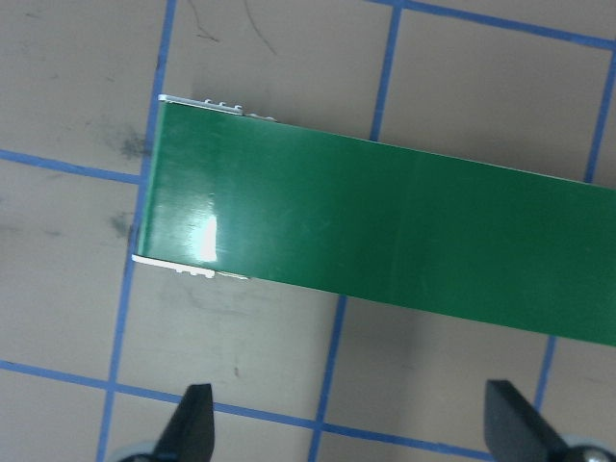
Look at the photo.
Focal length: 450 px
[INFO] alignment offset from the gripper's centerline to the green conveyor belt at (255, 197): left by 6.5 centimetres / up by 6.2 centimetres
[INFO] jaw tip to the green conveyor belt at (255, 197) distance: 28.7 centimetres
